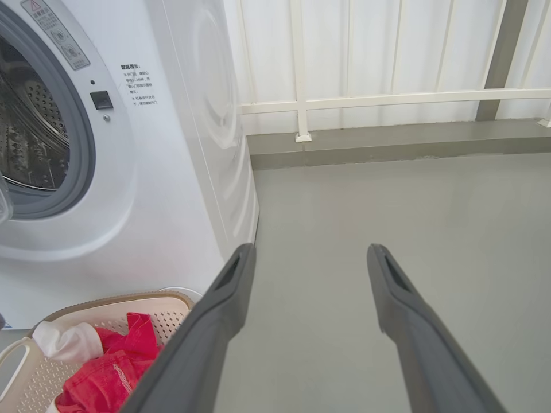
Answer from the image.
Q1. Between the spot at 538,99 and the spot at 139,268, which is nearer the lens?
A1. spot at 139,268

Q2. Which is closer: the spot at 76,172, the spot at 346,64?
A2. spot at 76,172

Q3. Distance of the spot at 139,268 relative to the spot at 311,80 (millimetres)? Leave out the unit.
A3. 952

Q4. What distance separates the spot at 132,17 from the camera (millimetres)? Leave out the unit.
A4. 294

